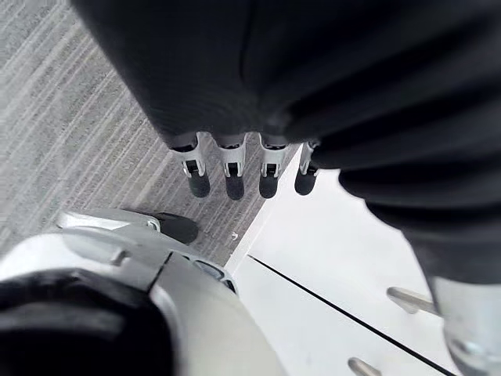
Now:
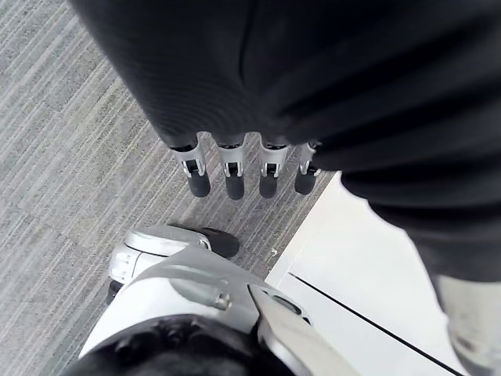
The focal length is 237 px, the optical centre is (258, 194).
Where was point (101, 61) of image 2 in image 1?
[35, 28]
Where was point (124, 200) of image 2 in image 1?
[67, 184]
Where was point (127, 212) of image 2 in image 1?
[73, 197]
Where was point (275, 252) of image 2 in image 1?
[235, 236]
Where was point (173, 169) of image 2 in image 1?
[123, 150]
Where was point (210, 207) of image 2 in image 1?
[166, 191]
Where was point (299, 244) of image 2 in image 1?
[258, 227]
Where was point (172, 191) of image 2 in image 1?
[123, 174]
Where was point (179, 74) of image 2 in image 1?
on the gripper
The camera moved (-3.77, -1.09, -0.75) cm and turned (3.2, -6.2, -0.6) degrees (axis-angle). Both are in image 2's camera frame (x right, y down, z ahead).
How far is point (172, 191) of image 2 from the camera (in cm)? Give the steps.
Match in image 1: (123, 174)
Lens distortion: small
Corrected for the turn = (123, 174) rotated by (-3.2, 6.2, 0.6) degrees = (156, 187)
Shift in x = 156 − 172 = -16 px
Pixels from centre = 156 − 258 = -102 px
Depth = (focal length × move right − pixels from centre × move ahead) ÷ shift = (237 × (-3.77) − (-102) × (-0.75)) ÷ (-16) = (-893.49 − 76.5) ÷ (-16) = -969.99 ÷ (-16) = 60.6 cm
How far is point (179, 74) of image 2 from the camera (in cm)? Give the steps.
Match in image 1: it moves with the camera, so can't triangulate
Depth by eye ≈ 6.7 cm
